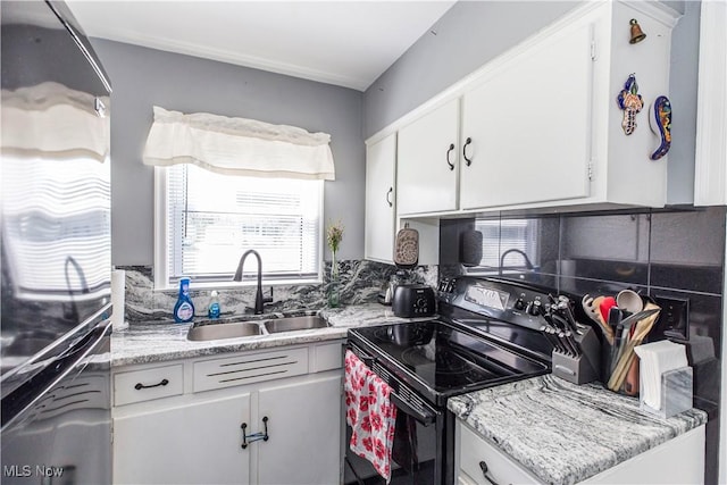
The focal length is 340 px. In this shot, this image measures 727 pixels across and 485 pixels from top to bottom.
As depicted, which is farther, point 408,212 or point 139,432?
point 408,212

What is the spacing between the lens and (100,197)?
907mm

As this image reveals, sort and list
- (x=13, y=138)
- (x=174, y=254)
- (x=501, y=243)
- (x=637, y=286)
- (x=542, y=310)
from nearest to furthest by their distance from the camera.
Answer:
(x=13, y=138)
(x=637, y=286)
(x=542, y=310)
(x=501, y=243)
(x=174, y=254)

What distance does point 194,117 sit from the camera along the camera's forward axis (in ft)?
6.61

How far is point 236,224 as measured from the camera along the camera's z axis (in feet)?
7.20

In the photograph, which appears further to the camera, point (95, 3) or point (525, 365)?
point (95, 3)

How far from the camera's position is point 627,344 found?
1.07 m

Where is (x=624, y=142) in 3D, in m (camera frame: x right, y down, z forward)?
(0.76, -0.29, 0.98)

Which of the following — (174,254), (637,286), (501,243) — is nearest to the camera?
(637,286)

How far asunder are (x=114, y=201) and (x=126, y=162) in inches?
9.2

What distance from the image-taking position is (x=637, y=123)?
3.28 feet

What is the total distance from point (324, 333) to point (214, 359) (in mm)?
536

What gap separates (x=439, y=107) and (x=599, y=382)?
1.32 m

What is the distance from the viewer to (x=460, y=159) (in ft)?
4.92

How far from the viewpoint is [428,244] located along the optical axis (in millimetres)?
2064

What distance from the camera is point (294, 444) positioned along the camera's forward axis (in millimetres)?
1732

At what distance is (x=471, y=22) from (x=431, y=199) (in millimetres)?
808

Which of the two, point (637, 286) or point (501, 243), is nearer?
point (637, 286)

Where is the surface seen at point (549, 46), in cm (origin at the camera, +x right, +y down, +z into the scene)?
(61, -65, 111)

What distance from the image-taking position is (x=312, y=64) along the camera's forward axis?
7.14 feet

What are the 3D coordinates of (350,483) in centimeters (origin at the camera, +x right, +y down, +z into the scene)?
(-7, 126, 176)

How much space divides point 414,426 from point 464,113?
1.28m

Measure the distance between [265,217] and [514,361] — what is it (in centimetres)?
170
